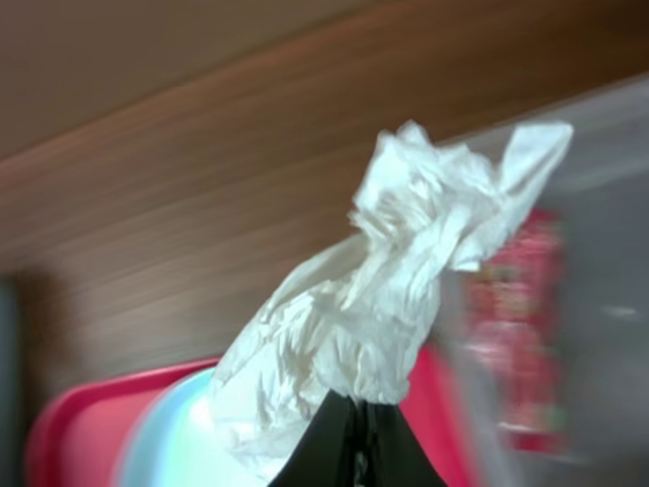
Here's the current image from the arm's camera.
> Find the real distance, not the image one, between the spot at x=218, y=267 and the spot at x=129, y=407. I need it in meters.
My estimate is 0.118m.
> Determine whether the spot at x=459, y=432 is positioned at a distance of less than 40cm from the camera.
yes
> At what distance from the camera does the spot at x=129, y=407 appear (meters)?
0.324m, roughly.
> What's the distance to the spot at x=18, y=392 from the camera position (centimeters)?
Around 35.3cm.
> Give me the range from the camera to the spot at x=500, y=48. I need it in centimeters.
I'd estimate 28.9cm.
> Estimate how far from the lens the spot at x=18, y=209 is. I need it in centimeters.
Around 38.9cm.
